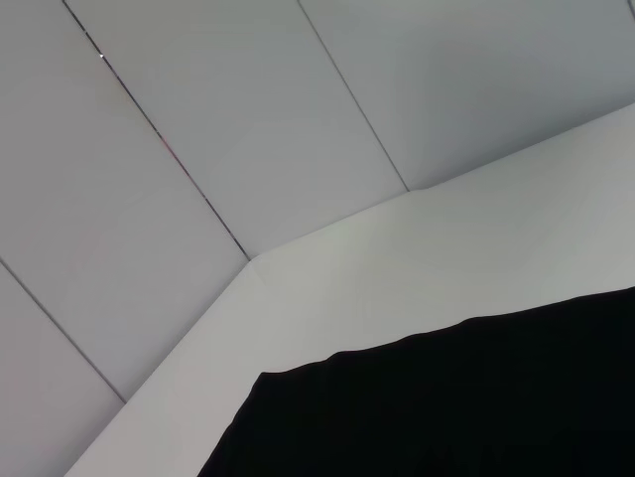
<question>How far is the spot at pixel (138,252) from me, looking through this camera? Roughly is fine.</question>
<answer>about 104 centimeters</answer>
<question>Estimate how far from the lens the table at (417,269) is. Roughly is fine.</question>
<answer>about 74 centimeters</answer>
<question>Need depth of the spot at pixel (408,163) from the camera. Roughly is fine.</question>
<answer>about 96 centimeters</answer>
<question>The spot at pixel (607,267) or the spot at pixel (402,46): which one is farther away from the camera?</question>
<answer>the spot at pixel (402,46)</answer>
